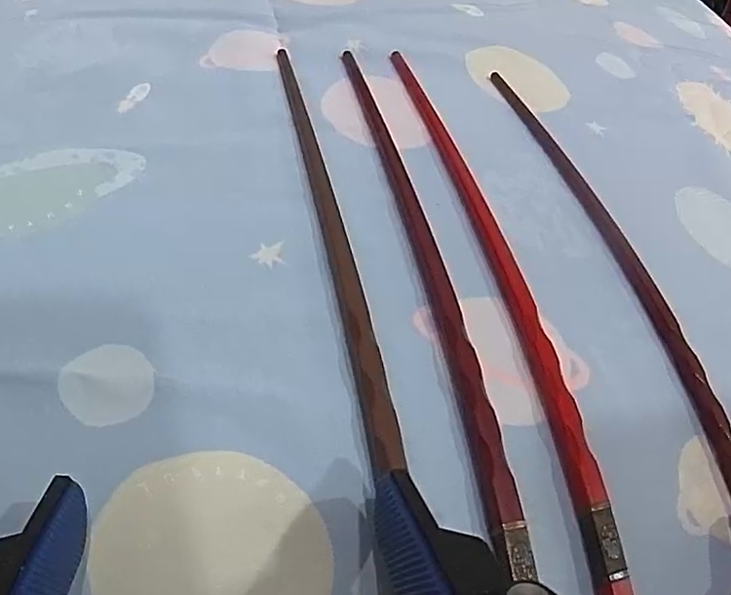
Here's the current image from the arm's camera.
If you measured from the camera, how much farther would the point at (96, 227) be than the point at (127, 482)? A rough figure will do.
around 44 millimetres
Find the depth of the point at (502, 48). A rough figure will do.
around 284 millimetres
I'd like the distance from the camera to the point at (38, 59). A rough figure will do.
around 223 millimetres
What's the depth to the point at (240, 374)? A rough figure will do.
around 147 millimetres
